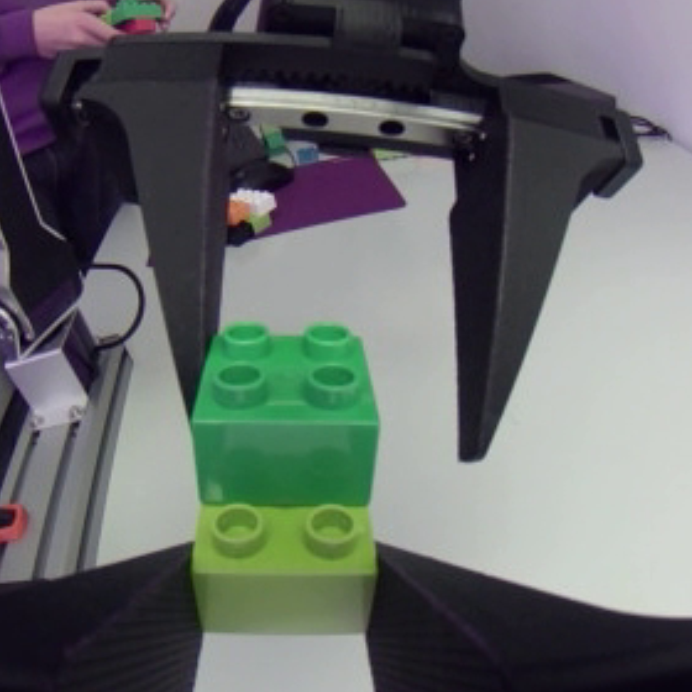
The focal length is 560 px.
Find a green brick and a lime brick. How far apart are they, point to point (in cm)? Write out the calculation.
Green brick: pixel (292, 404), depth ≈ 10.5 cm
Lime brick: pixel (282, 557), depth ≈ 9.7 cm
Gap across the image ≈ 2.7 cm
Depth gap = 10.5 - 9.7 = 0.8 cm
Total distance = √(gap across the image² + depth gap²) = √(2.7² + 0.8²) = 2.8 cm
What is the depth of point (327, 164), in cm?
84.9
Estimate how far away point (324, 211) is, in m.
0.712
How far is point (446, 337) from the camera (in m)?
0.474
